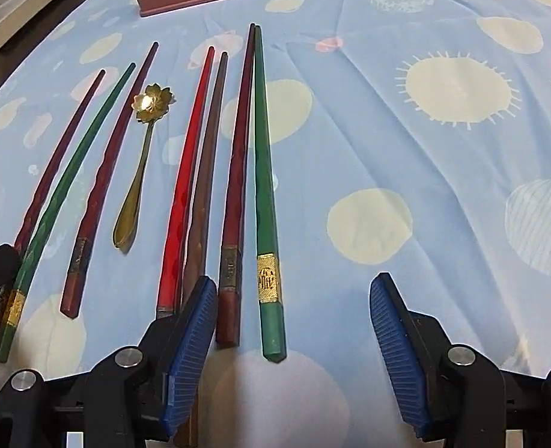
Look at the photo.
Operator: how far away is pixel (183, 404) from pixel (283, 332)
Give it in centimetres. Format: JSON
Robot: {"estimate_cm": 5.1}
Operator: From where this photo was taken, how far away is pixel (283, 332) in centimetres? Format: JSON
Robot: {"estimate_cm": 12.5}
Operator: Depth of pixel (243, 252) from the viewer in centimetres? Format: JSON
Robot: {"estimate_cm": 14.9}
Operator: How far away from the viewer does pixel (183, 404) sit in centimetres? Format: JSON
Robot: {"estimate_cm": 8.0}
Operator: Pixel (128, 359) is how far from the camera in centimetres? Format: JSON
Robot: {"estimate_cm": 7.9}
